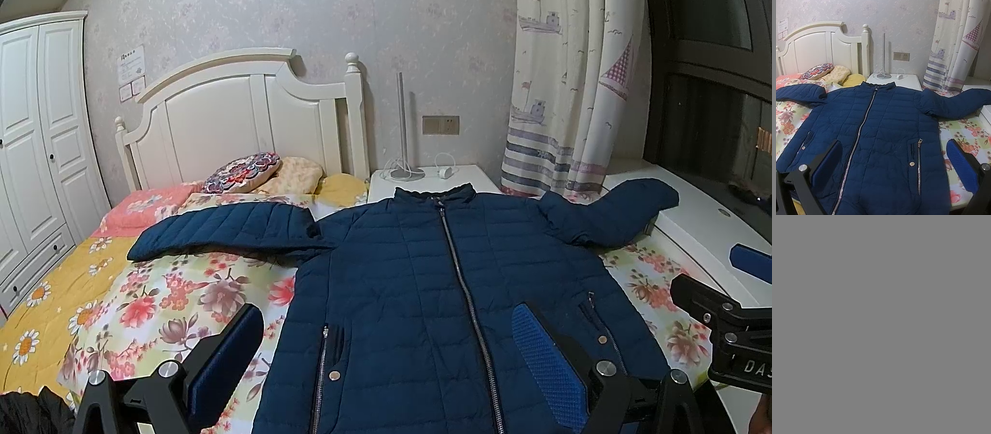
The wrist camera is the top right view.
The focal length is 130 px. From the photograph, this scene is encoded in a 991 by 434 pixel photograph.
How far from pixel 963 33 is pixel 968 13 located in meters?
0.126

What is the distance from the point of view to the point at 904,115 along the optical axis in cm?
47.6

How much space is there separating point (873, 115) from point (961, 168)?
0.420m

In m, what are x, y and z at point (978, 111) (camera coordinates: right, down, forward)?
(0.453, 0.019, 0.476)

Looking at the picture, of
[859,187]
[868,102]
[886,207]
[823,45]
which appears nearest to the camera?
[886,207]

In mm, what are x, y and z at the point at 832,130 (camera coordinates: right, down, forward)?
(-180, 79, 412)

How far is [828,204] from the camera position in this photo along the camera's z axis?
0.202m

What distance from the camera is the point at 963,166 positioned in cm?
7.1

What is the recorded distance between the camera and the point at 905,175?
0.274 m

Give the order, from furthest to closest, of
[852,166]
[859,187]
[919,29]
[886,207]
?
[919,29] → [852,166] → [859,187] → [886,207]

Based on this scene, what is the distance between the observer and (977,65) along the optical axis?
0.744m

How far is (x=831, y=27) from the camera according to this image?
1.112m

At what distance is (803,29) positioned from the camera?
3.657 feet

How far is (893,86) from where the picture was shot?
0.686m

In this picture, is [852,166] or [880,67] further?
[880,67]

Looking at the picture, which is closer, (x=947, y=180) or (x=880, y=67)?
(x=947, y=180)

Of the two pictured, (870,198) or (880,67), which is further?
(880,67)

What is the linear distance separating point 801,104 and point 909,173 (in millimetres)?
564

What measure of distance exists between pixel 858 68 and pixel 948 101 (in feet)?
3.620

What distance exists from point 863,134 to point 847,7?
4.522ft

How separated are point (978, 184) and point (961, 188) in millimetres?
284

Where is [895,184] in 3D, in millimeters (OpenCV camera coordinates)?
(25, 178, 254)

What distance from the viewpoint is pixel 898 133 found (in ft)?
1.291
